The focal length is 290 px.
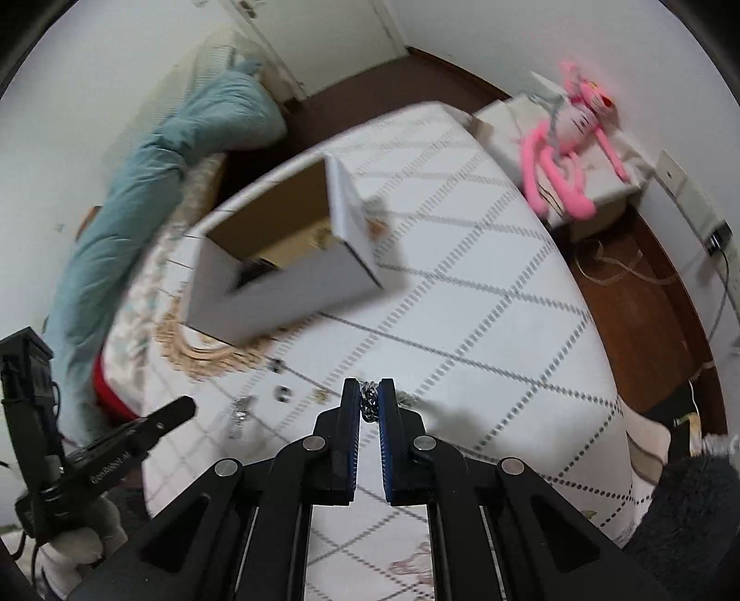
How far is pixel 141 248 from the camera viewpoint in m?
0.51

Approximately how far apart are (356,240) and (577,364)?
0.18 meters

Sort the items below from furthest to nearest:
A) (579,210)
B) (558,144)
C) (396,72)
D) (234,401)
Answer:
(396,72), (558,144), (579,210), (234,401)

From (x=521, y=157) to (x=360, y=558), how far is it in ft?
2.38

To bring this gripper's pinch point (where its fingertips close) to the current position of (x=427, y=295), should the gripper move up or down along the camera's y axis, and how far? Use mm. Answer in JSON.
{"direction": "up", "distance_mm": 51}

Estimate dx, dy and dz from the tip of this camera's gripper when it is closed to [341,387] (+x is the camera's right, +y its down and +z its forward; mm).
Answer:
(-23, 21, 91)

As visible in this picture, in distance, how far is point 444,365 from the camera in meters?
0.19

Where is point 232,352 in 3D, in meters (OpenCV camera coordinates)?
(-0.147, 0.042, 0.284)

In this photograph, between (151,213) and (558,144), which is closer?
(558,144)

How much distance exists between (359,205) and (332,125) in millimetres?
1402

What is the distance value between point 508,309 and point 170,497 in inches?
17.35

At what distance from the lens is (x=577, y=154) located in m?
0.46

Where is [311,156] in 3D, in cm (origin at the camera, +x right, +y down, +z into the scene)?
(-8.5, -23.7, 37.7)

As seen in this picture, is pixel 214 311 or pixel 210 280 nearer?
pixel 214 311

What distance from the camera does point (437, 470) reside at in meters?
0.06

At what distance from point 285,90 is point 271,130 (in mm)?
1028

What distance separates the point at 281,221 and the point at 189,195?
546 millimetres

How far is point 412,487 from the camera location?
6.2 cm

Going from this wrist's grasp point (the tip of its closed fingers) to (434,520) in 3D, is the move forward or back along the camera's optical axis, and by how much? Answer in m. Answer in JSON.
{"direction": "back", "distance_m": 0.080}

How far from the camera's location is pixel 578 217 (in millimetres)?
387

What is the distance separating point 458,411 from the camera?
0.18 meters

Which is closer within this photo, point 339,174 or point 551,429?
point 551,429

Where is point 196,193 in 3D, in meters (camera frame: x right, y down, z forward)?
(-0.473, -0.332, 0.632)

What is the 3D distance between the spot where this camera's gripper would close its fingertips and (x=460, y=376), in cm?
8.5

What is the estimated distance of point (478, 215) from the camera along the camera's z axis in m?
0.23

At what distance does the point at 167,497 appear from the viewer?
251 mm

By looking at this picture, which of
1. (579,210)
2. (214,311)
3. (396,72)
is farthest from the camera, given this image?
(396,72)
